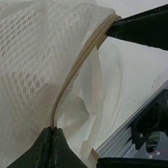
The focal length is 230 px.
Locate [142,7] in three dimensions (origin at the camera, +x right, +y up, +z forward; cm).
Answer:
(11.8, 15.5, 46.8)

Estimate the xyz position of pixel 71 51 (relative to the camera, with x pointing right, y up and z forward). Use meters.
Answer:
(-0.009, 0.021, 0.147)

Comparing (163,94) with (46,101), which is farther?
(163,94)

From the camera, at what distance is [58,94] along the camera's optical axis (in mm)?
137

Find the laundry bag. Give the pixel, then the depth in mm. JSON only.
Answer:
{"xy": [2, 84], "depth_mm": 150}

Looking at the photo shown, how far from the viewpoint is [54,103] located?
0.451 feet

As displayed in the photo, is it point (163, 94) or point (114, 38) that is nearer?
point (114, 38)

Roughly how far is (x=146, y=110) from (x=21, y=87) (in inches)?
16.39

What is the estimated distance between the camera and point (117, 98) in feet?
1.391

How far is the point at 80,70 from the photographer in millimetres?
144

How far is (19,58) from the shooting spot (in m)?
0.150

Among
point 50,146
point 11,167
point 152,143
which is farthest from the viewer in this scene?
point 152,143

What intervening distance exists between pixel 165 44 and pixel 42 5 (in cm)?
9.5

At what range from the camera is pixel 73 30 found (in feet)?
0.495

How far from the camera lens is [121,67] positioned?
0.424m

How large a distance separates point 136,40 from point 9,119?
0.348 ft

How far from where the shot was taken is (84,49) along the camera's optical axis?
14.6 centimetres

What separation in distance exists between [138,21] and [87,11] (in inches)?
1.40
